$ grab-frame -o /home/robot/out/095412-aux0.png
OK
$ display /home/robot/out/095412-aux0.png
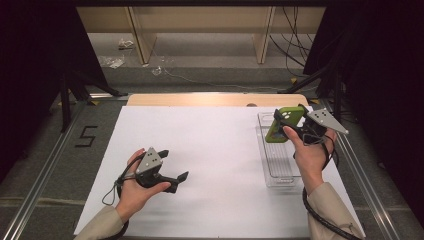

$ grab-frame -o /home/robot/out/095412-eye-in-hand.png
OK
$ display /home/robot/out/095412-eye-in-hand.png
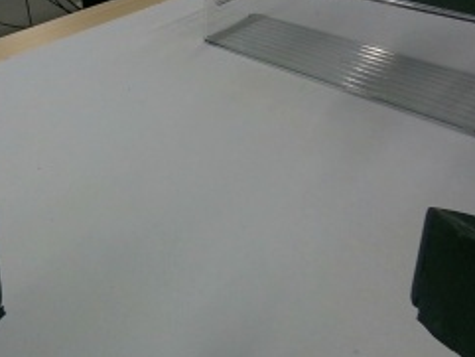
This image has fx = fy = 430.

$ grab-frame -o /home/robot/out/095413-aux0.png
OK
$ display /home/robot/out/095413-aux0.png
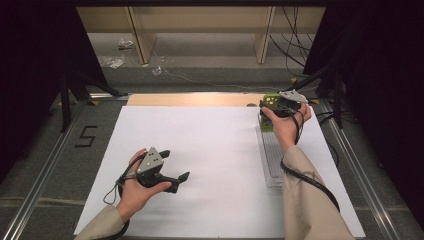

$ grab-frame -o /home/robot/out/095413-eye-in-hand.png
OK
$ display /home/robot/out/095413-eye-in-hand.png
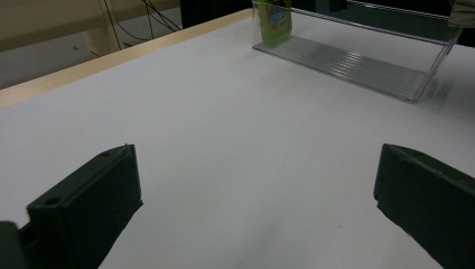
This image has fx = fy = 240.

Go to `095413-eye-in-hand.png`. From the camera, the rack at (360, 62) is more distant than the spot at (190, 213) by 15.6 centimetres.
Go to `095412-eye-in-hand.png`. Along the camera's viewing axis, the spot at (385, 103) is 35.7 centimetres out.
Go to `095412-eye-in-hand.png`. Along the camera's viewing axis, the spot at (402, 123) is 33.8 centimetres out.
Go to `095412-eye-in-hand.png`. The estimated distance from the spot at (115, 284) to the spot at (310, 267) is 9.8 centimetres.
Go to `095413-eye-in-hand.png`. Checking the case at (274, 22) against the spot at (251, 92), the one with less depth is the spot at (251, 92).
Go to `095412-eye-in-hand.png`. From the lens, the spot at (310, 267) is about 22.4 centimetres away.
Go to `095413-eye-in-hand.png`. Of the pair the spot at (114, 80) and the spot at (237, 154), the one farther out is the spot at (114, 80).
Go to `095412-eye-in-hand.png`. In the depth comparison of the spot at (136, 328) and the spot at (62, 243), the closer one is the spot at (136, 328).
